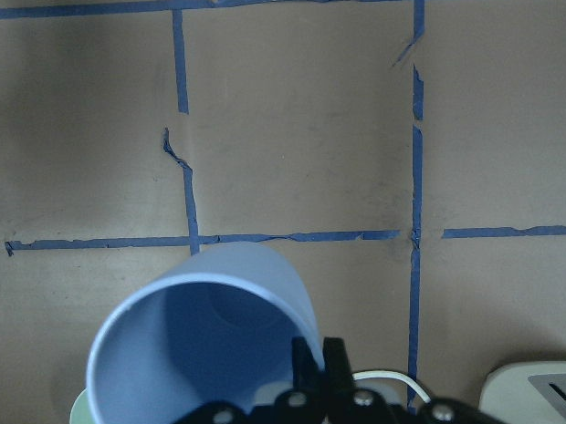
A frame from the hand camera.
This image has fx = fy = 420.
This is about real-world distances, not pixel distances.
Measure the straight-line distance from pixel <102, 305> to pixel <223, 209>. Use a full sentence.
distance from pixel <102, 305> to pixel <223, 209> is roughly 6.8 inches
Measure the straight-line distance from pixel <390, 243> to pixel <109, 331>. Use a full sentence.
distance from pixel <390, 243> to pixel <109, 331> is roughly 13.6 inches
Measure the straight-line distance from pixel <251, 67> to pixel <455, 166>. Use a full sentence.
distance from pixel <251, 67> to pixel <455, 166> is roughly 9.0 inches
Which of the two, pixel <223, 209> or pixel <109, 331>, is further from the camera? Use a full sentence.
When pixel <223, 209> and pixel <109, 331> are compared by camera distance, the farther is pixel <223, 209>.
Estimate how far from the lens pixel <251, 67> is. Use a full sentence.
Pixel <251, 67> sits 16.4 inches from the camera.
